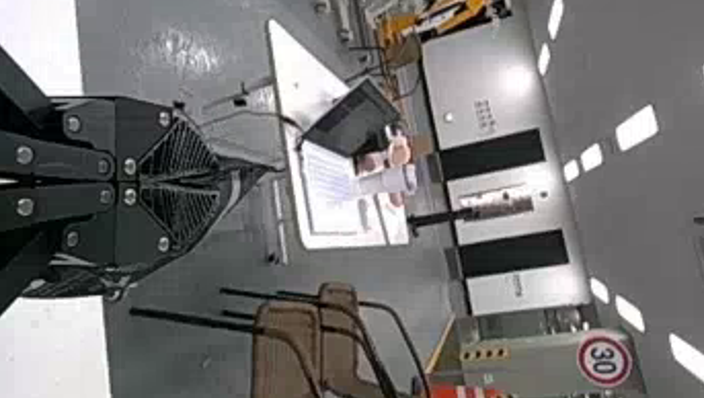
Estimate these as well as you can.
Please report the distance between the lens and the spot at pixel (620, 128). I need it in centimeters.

About 500.1 centimeters.

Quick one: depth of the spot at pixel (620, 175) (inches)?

Roughly 214.7 inches.

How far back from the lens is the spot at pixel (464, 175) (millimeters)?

Roughly 8981 millimeters.

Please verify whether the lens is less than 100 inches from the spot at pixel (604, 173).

no

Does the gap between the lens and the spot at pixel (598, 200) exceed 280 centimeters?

yes

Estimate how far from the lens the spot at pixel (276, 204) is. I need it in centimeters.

The camera is 234.3 centimeters from the spot at pixel (276, 204).

